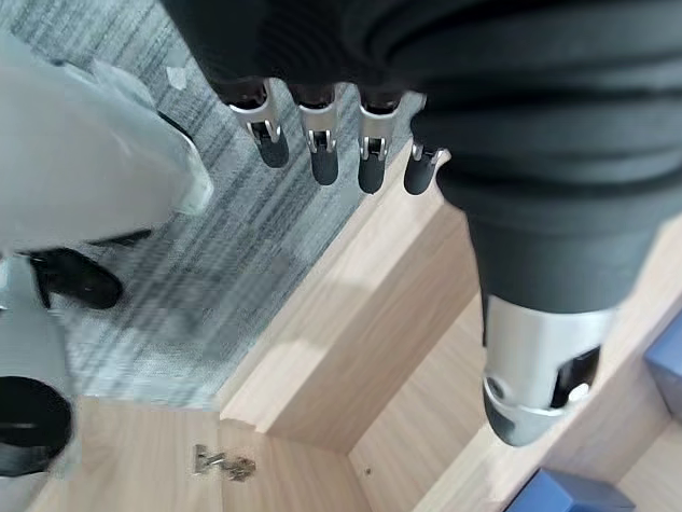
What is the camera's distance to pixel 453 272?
0.646 metres

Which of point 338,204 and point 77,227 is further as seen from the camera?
point 338,204

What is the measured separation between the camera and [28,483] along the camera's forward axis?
22.3cm

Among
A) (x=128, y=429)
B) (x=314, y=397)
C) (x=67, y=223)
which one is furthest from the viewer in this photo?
(x=314, y=397)

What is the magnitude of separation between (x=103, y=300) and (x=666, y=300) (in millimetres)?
674

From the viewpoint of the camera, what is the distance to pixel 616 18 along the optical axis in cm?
3.7

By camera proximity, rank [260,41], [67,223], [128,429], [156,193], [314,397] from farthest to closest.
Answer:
1. [314,397]
2. [128,429]
3. [156,193]
4. [67,223]
5. [260,41]

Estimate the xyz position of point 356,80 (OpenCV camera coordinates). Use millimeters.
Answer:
(3, -37, 73)

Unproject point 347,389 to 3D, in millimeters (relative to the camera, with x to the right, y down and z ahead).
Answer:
(13, 264, 650)

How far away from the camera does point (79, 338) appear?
1.720 ft

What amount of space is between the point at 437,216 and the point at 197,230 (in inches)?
15.88

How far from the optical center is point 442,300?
661 mm

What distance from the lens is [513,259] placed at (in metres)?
0.055

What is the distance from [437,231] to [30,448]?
571 mm

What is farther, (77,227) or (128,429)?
(128,429)

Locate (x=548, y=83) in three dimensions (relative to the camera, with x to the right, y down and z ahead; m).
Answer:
(0.026, -0.022, 0.043)

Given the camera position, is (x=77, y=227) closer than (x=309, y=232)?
Yes

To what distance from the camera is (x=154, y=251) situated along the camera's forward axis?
1.743 feet

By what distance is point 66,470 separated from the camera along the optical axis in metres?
0.271

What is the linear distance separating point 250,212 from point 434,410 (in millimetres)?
497

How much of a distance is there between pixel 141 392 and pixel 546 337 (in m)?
0.677

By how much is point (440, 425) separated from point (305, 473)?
0.852 feet

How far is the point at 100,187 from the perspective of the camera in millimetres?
153
